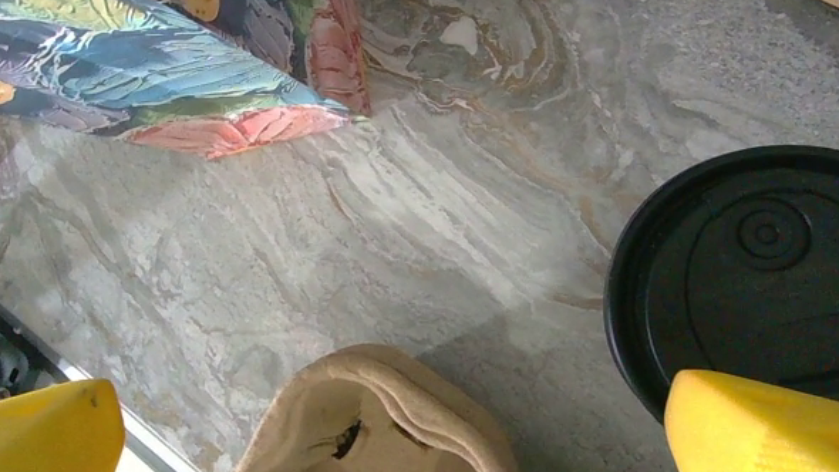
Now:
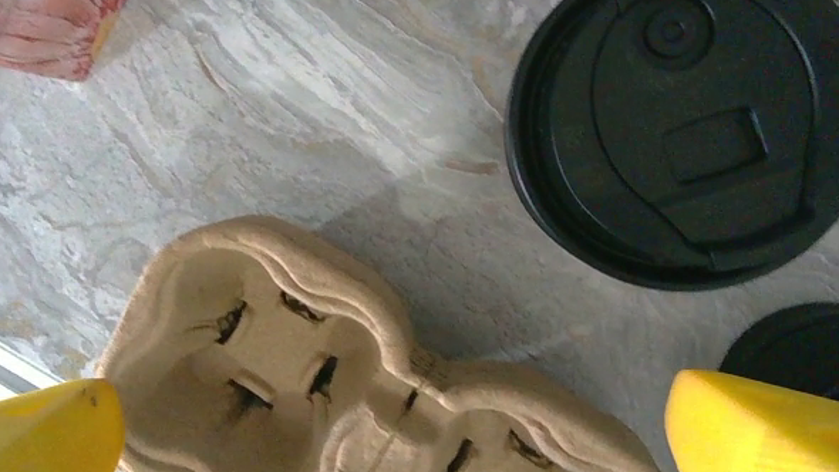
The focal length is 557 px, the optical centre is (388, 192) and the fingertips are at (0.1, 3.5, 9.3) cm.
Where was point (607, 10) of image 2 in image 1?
[700, 212]
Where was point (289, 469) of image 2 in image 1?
out of view
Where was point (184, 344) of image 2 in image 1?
[306, 459]
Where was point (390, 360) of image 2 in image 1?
out of view
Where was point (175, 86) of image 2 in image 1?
[308, 213]
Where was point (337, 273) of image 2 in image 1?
[446, 412]
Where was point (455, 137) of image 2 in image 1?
[564, 272]
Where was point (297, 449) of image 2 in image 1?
out of view
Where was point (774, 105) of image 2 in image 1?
out of view
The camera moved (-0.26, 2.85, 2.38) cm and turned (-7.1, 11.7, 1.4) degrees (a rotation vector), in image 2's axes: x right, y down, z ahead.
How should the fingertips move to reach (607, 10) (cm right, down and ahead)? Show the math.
Same point in image 1: (700, 212)
Lens distortion: small
With the camera's turn undone = (700, 212) rotated by (7.1, -11.7, -1.4) degrees = (565, 138)
Parallax in y = 138 - 10 = 128 px
Pixels from centre = 138 - 192 = -54 px
Depth = (focal length · move down - pixels from centre · move ahead) / parallax = (557 · 2.85 - (-54) · 2.38) / 128 = (1587.45 - (-128.52)) / 128 = 1715.97 / 128 = 13.4 cm
Right of the camera = (x - centre x) · depth / focal length = (607 - 388) · 13.4 / 557 = 5.3 cm
Down from the camera = (y - centre y) · depth / focal length = (10 - 192) · 13.4 / 557 = -4.4 cm
From the fingertips = (right, down, depth) - fingertips = (5.3, -4.4, 13.4) - (0.1, 3.5, 9.3) = (5.2, -7.9, 4.1) cm
Would closing now pinch that exact spot? no
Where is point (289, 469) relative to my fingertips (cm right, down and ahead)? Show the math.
Same point in image 1: out of view, so can't triangulate
Depth by eye ≈ 22.0 cm
Right of the camera ≈ -4.0 cm
Down from the camera ≈ 11.1 cm
From the fingertips = (right, down, depth) - fingertips = (-4.0, 11.1, 22.0) - (0.1, 3.5, 9.3) = (-4.1, 7.6, 12.7) cm
Would closing now pinch that exact spot? no
